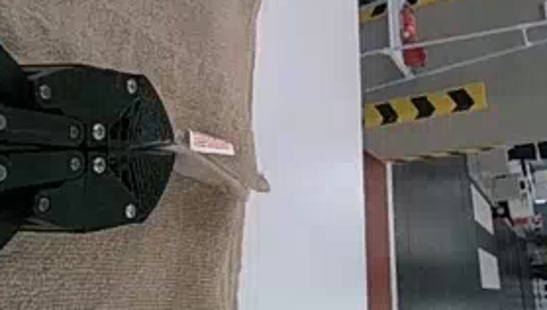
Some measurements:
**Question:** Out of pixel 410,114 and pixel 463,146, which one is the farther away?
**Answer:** Pixel 463,146

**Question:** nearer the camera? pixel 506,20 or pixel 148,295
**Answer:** Pixel 148,295

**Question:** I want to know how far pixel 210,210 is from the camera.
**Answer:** 25 cm

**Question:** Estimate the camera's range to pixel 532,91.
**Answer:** 182 cm

